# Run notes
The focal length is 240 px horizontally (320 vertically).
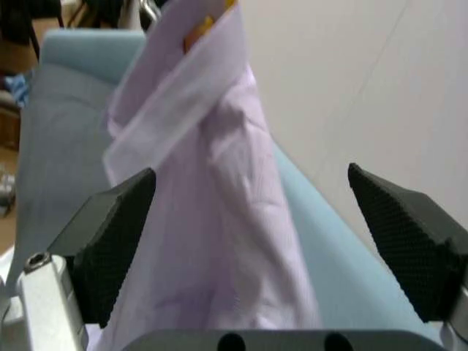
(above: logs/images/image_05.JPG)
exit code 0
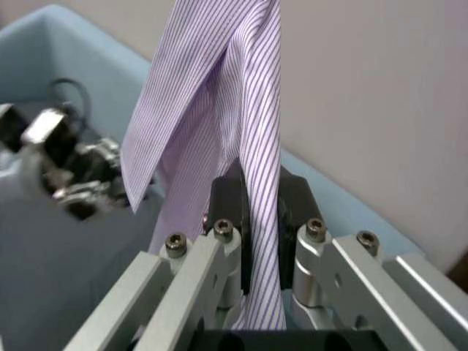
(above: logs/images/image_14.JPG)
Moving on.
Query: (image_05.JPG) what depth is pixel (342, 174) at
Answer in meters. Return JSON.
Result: {"answer_m": 0.701}
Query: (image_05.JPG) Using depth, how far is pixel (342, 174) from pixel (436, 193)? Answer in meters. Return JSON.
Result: {"answer_m": 0.219}
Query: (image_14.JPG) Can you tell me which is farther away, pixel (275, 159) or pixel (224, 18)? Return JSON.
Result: {"answer": "pixel (224, 18)"}
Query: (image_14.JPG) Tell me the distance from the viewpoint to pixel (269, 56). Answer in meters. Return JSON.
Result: {"answer_m": 0.134}
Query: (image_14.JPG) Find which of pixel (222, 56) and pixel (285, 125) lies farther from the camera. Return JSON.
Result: {"answer": "pixel (285, 125)"}
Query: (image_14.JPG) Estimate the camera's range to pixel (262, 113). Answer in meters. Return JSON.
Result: {"answer_m": 0.125}
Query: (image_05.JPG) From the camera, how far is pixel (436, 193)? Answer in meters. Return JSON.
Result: {"answer_m": 0.537}
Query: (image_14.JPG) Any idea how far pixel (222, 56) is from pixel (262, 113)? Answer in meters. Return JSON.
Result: {"answer_m": 0.052}
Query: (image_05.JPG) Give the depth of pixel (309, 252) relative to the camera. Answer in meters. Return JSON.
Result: {"answer_m": 0.695}
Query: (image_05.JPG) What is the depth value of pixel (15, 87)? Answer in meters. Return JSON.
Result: {"answer_m": 1.234}
